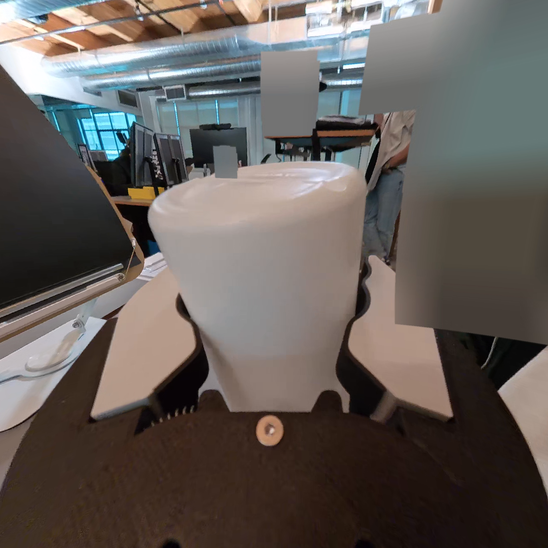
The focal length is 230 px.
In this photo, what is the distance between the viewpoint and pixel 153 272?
74.3cm

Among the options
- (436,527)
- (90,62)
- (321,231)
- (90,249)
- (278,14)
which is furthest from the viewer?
(90,62)

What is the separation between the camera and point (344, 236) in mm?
72

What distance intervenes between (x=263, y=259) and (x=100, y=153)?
15.232 feet

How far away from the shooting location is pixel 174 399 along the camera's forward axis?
6.6 cm

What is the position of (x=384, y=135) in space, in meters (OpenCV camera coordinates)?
(0.840, -1.053, 1.747)

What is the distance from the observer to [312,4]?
3.288m

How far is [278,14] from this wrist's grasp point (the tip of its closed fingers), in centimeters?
591.0

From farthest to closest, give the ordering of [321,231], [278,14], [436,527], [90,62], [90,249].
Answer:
[90,62]
[278,14]
[90,249]
[321,231]
[436,527]

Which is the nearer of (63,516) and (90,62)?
(63,516)

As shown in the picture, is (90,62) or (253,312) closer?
(253,312)

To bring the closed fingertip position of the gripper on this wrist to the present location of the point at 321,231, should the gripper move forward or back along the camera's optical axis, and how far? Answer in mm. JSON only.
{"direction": "back", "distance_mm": 78}

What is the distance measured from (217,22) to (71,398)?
254.43 inches

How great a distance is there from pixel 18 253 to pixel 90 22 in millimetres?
6158

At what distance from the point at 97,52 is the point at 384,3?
5.201 meters

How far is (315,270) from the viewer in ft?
0.234

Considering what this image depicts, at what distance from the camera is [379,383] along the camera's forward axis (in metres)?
0.063

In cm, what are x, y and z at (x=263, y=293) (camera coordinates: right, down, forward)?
(-0.3, 0.6, 7.2)

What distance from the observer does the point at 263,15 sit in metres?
3.951

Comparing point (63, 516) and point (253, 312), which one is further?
point (253, 312)

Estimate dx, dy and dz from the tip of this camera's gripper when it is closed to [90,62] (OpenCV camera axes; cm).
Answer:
(-372.1, -428.5, 451.5)

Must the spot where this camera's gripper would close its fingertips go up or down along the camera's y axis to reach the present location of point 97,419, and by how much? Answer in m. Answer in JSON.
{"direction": "down", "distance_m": 0.045}

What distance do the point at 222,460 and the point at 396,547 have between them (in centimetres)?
3.2

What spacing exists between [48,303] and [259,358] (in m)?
0.385

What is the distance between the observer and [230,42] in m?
3.898

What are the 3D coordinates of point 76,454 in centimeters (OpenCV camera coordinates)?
(-4.3, 3.9, 5.0)

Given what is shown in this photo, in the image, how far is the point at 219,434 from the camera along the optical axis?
0.162ft
